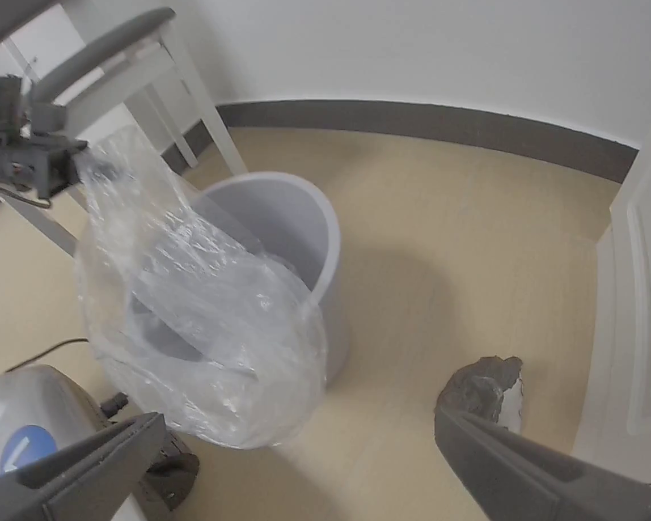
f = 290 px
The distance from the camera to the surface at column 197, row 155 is 35 inches.
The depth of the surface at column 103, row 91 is 13 inches.
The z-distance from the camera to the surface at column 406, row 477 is 12 inches.
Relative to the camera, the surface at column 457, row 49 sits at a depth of 19 inches.
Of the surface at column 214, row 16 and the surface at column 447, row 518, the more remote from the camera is the surface at column 214, row 16.
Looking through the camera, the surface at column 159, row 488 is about 11 inches away.
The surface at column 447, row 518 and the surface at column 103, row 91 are 29 inches apart.
